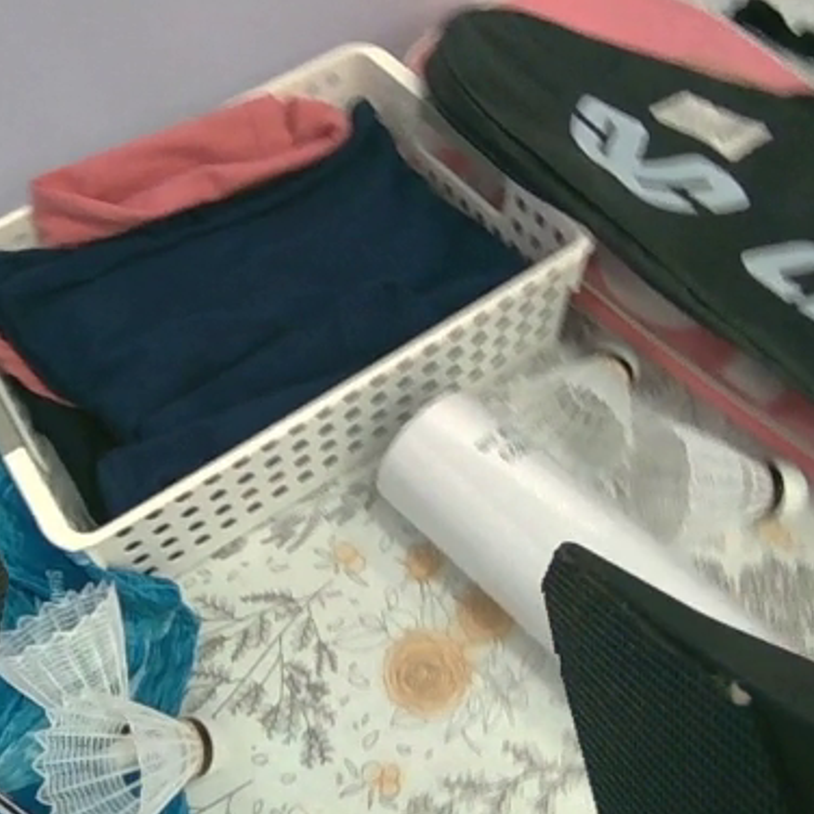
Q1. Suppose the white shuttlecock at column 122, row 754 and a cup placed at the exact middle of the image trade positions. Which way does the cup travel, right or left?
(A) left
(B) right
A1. A

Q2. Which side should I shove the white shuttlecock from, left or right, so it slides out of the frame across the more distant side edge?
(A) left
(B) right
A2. A

